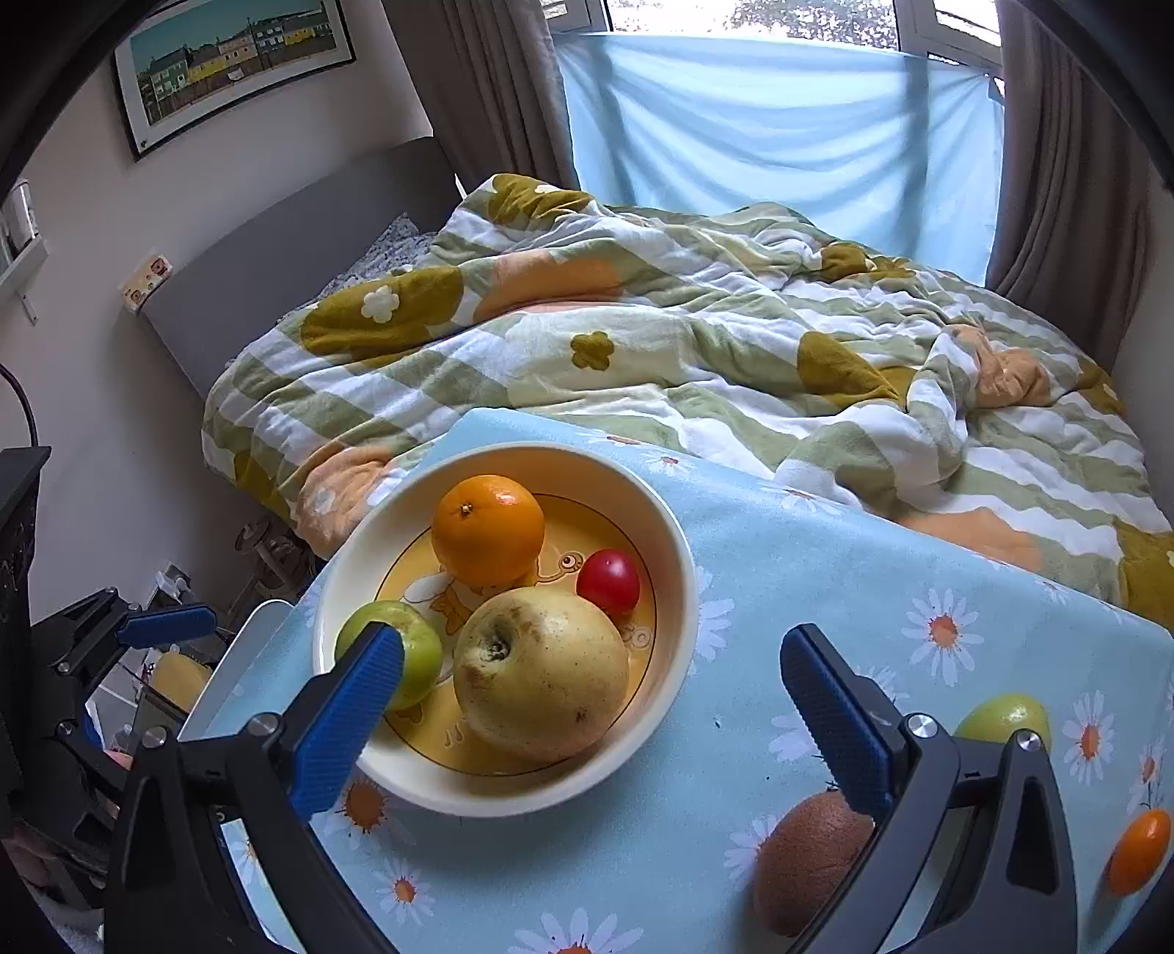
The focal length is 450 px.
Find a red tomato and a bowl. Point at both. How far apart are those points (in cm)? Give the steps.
Red tomato: pixel (609, 581), depth ≈ 20.5 cm
Bowl: pixel (572, 481), depth ≈ 25.8 cm
Difference in the image plane ≈ 5.2 cm
Depth difference = 25.8 - 20.5 = 5.3 cm
Total distance = sqrt(difference in the image plane^2 + depth difference^2) = sqrt(5.2^2 + 5.3^2) = 7.4 cm
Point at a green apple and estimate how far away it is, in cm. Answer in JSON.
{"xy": [422, 643], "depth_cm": 19.1}
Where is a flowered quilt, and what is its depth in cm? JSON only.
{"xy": [756, 343], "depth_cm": 57.9}
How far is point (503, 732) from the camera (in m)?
0.145
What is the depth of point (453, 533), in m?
0.211
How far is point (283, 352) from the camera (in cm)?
70.2
